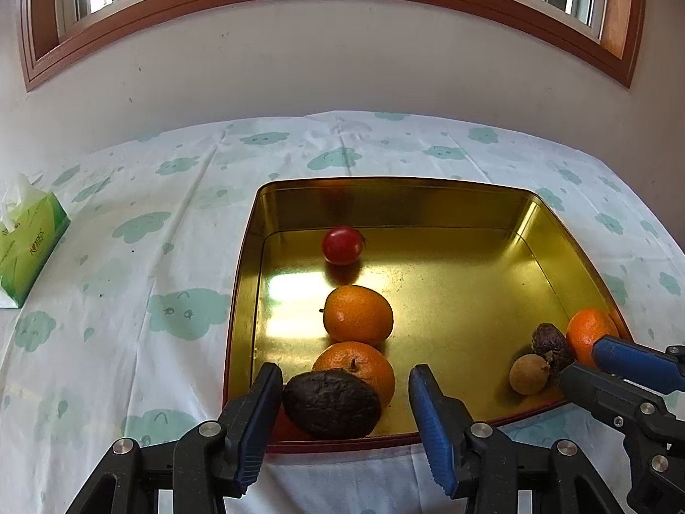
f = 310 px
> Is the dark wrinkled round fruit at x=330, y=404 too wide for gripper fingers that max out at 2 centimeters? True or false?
true
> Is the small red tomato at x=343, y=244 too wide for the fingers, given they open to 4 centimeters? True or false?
false
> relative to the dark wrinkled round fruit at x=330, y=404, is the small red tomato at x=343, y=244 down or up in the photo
up
